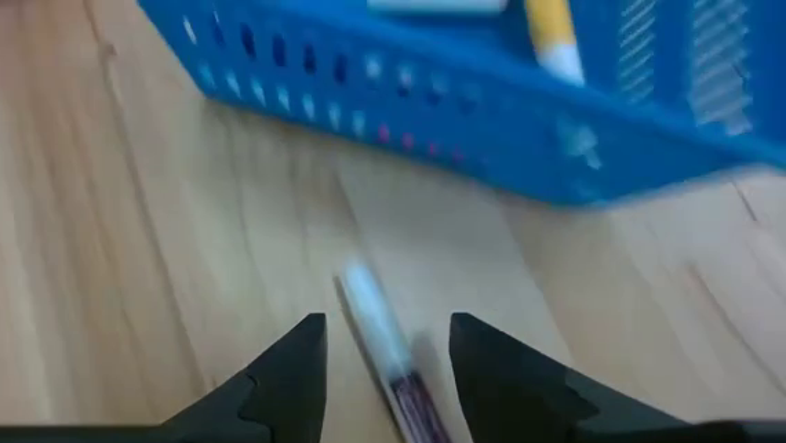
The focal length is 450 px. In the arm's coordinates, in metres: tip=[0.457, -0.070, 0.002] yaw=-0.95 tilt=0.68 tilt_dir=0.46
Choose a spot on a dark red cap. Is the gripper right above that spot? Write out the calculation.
Dark red cap: at (424, 420)
Where the gripper would land: (380, 333)
Offset right in the image ≈ 0.011 m
Offset up in the image ≈ -0.022 m
Image right, in the arm's axes = (cos(yaw), sin(yaw)) = (cos(-0.95), sin(-0.95)) = (0.582, -0.813)
Image up, in the arm's axes = (-sin(yaw), cos(yaw)) = (0.813, 0.582)
Move = offset right * image right + offset up * image up = 0.011 * (0.582, -0.813) + (-0.022) * (0.813, 0.582) = (-0.011, -0.022) m
New position = tip + move = (0.457, -0.070) + (-0.011, -0.022) = (0.446, -0.092) m
Distance to move = sqrt((-0.011)^2 + (-0.022)^2) = 0.025 m
Lined up (within 0.02 m)? 0.025 >= 0.02, so no
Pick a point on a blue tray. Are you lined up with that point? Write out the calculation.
Blue tray: at (483, 111)
Where the gripper would land: (380, 333)
Offset right in the image ≈ 0.016 m
Offset up in the image ≈ 0.044 m
Image right, in the arm's axes = (cos(yaw), sin(yaw)) = (cos(-0.95), sin(-0.95)) = (0.582, -0.813)
Image up, in the arm's axes = (-sin(yaw), cos(yaw)) = (0.813, 0.582)
Move = offset right * image right + offset up * image up = 0.016 * (0.582, -0.813) + 0.044 * (0.813, 0.582) = (0.045, 0.013) m
New position = tip + move = (0.457, -0.070) + (0.045, 0.013) = (0.502, -0.057) m
Distance to move = sqrt(0.045^2 + 0.013^2) = 0.047 m
Lined up (within 0.02 m)? 0.047 >= 0.02, so no
